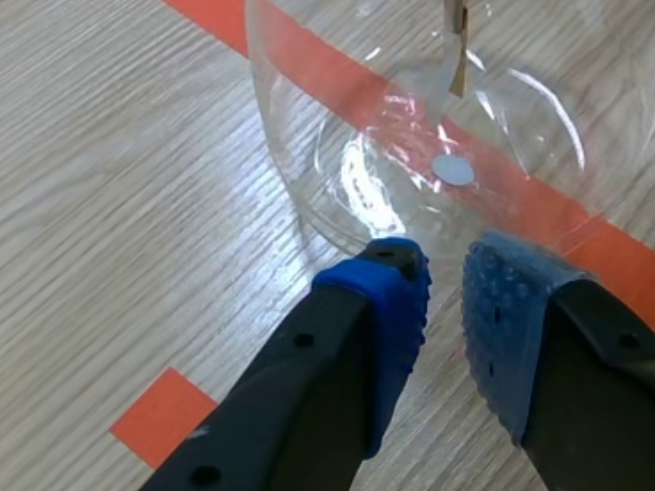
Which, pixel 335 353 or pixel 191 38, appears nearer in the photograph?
pixel 335 353

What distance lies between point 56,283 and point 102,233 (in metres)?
0.018

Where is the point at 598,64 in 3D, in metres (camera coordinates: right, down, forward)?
(0.091, -0.061, 0.228)

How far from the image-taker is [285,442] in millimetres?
86

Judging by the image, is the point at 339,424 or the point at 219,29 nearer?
the point at 339,424

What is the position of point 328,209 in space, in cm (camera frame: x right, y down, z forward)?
(0.1, -1.1, 20.9)

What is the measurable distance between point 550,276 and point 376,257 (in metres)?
0.034

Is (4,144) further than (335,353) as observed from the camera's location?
Yes

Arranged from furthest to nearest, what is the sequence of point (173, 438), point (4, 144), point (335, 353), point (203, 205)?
point (4, 144), point (203, 205), point (173, 438), point (335, 353)

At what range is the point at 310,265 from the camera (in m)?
0.185

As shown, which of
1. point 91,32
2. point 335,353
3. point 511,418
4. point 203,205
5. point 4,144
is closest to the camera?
point 335,353

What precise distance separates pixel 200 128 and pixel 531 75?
0.109 meters

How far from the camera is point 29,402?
0.173 meters

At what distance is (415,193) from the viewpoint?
0.207 meters

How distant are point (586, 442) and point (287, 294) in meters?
0.089

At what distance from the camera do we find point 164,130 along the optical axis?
211mm

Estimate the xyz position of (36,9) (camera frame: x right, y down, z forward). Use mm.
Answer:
(-99, -81, 246)

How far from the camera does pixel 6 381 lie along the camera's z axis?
0.177 m

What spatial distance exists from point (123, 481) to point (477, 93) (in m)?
0.153

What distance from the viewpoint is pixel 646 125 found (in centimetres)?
20.2

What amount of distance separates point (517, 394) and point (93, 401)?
3.92 inches

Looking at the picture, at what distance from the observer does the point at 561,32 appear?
237 millimetres

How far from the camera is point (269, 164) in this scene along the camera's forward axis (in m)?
0.205
